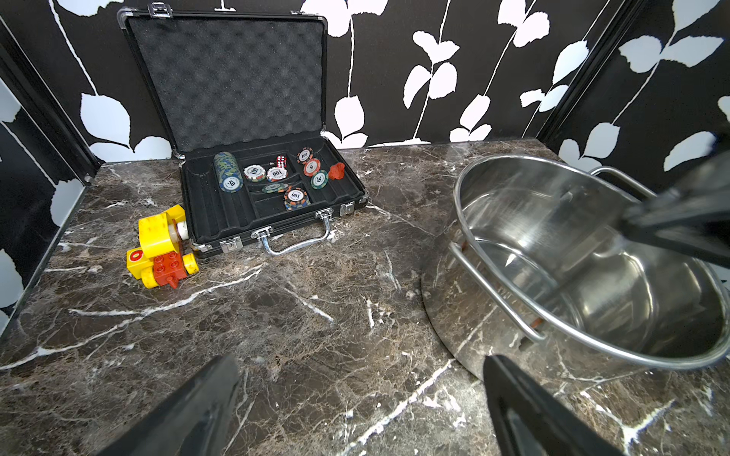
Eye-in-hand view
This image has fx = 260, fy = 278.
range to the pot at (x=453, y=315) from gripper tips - 23.7cm
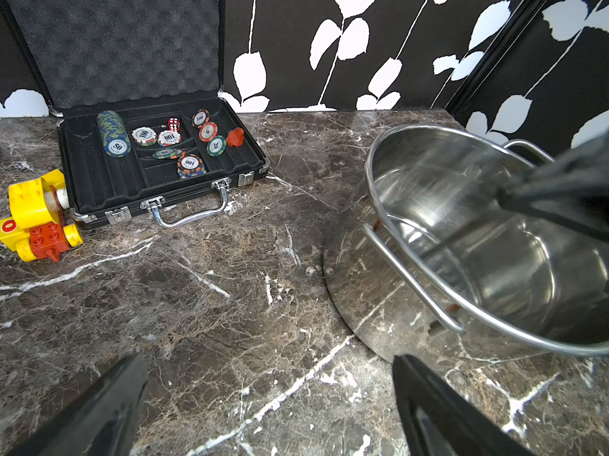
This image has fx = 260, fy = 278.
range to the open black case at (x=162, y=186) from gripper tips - 32.2cm
